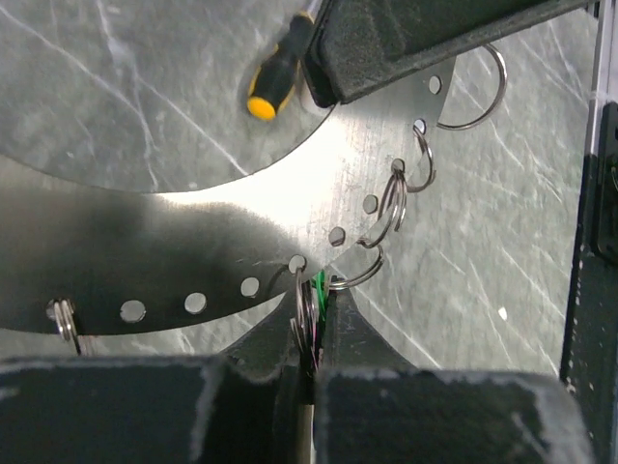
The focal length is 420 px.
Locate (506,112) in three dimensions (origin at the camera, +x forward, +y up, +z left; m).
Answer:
(0.412, 0.122, -0.203)

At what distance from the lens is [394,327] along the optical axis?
315mm

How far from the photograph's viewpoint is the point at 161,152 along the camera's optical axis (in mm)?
294

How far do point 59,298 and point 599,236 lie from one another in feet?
1.53

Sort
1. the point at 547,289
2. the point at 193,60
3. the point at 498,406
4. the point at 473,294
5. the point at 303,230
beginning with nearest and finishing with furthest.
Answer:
the point at 498,406, the point at 303,230, the point at 193,60, the point at 473,294, the point at 547,289

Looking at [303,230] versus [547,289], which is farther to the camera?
[547,289]

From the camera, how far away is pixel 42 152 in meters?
0.27

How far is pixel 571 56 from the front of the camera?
47.2 centimetres

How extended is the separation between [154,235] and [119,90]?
0.803 feet

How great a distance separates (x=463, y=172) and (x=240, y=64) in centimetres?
21.3

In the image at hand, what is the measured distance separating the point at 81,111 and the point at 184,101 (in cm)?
6.6

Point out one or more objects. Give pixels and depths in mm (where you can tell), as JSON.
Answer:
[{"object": "grey marbled tabletop", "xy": [79, 86], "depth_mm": 288}, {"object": "small silver wire split ring", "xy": [304, 307]}, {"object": "yellow-and-black-handled screwdriver", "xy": [274, 75], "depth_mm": 303}]

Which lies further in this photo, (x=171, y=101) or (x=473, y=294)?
(x=473, y=294)

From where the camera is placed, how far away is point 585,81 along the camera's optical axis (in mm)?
469

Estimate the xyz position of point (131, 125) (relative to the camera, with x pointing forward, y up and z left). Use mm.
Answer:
(292, 72, 119)

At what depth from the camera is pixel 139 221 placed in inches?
3.59

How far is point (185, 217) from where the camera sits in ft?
0.31

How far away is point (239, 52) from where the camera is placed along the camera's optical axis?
13.07 inches
